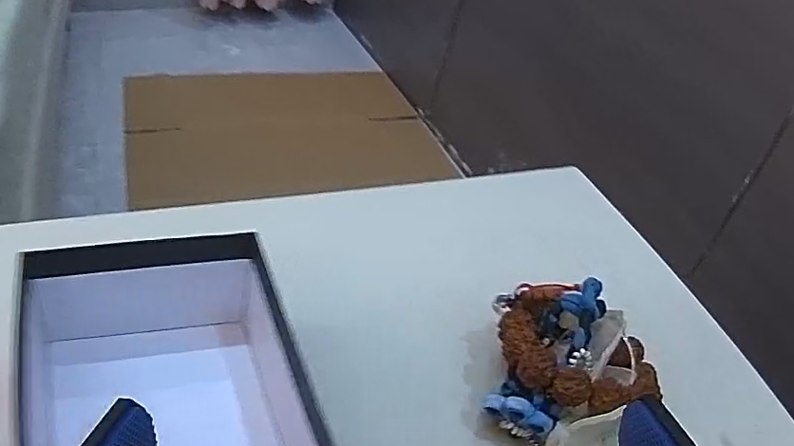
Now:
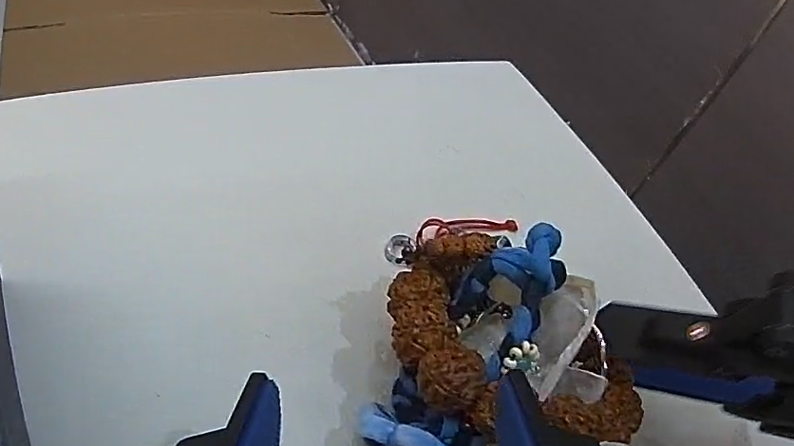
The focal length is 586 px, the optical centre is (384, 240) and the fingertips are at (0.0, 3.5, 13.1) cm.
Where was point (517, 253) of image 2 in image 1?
[575, 296]
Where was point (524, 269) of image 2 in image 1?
[580, 305]
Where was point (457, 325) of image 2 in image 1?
[541, 342]
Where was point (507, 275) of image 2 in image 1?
[570, 310]
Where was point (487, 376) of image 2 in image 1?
[558, 366]
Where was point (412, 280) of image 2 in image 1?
[512, 316]
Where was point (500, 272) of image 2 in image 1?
[565, 309]
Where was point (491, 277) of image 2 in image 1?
[560, 312]
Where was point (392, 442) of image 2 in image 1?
[504, 408]
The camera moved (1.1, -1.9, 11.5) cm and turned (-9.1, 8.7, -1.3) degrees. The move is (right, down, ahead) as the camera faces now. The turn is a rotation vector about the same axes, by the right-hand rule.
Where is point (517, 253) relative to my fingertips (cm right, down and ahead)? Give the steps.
Same point in image 1: (575, 296)
Lens distortion: too large to triangulate
Depth: about 17.0 cm
Right of the camera = (x - centre x) * depth / focal length = (517 - 384) * 17.0 / 586 = 3.9 cm
Down from the camera = (y - centre y) * depth / focal length = (253 - 240) * 17.0 / 586 = 0.4 cm
From the fingertips = (right, down, depth) - fingertips = (3.9, 0.4, 17.0) - (0.0, 3.5, 13.1) = (3.9, -3.1, 3.9) cm
Would the fingertips close on that exact spot? no
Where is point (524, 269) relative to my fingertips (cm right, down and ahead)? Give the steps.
Same point in image 1: (580, 305)
Lens distortion: too large to triangulate
Depth: about 16.9 cm
Right of the camera = (x - centre x) * depth / focal length = (524 - 384) * 16.9 / 586 = 4.0 cm
Down from the camera = (y - centre y) * depth / focal length = (269 - 240) * 16.9 / 586 = 0.8 cm
From the fingertips = (right, down, depth) - fingertips = (4.0, 0.8, 16.9) - (0.0, 3.5, 13.1) = (4.0, -2.7, 3.8) cm
Would the fingertips close on that exact spot? no
